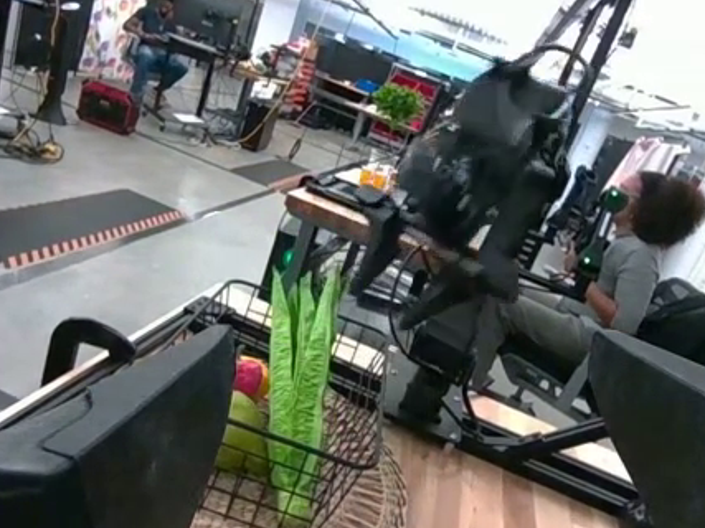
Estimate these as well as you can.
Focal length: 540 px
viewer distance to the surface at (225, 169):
4.84 m.
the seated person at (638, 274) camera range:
1.70 m.
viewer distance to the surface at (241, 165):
5.04 m.
